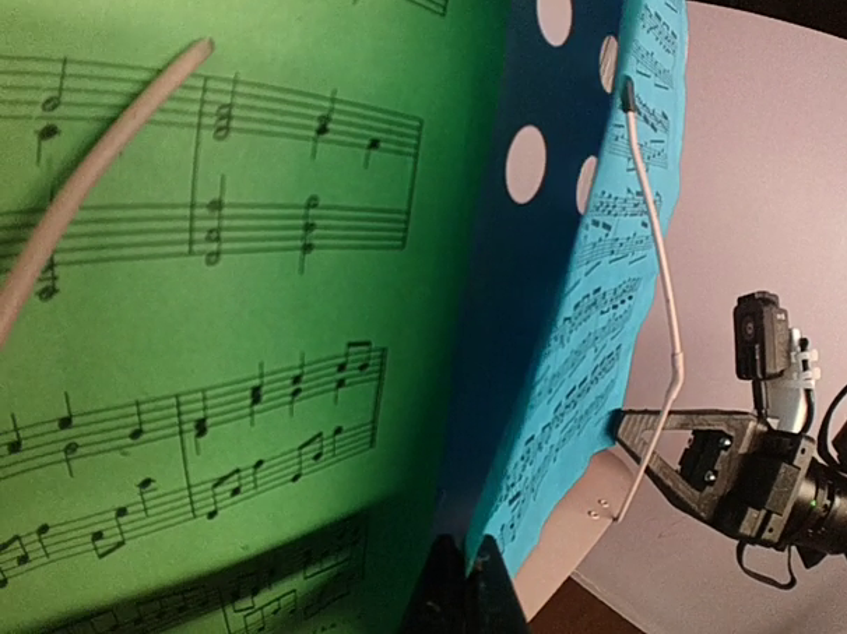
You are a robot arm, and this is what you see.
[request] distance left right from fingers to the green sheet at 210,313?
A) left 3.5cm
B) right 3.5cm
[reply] A)
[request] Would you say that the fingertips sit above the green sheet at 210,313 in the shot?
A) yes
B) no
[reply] B)
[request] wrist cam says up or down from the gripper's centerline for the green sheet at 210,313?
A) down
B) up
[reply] B)
